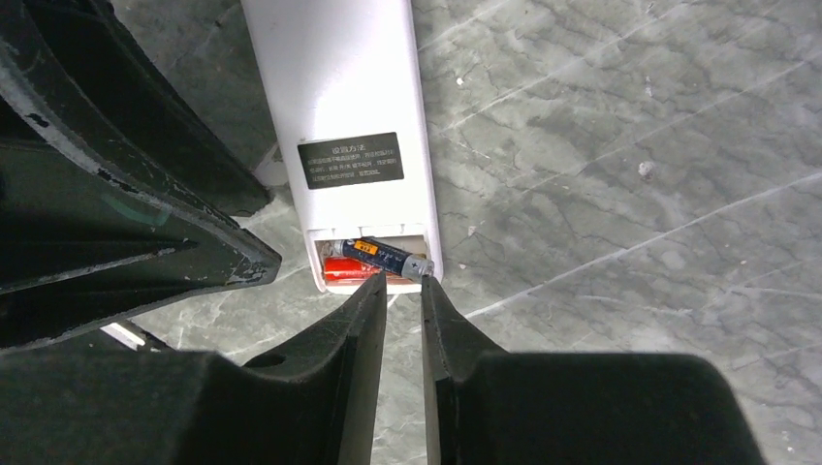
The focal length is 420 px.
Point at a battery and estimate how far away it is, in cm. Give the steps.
Location: (395, 261)
Opposite edges: (337, 240), (432, 272)
Size in pixels = sqrt((432 - 337)^2 + (272 - 240)^2) = 100 px
Real size ≈ 4.1 cm
Depth = focal length * real size / size in pixels = 420 * 4.1 / 100 = 17.2 cm
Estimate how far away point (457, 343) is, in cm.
8.5
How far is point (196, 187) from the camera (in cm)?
15.9
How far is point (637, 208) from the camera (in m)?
0.160
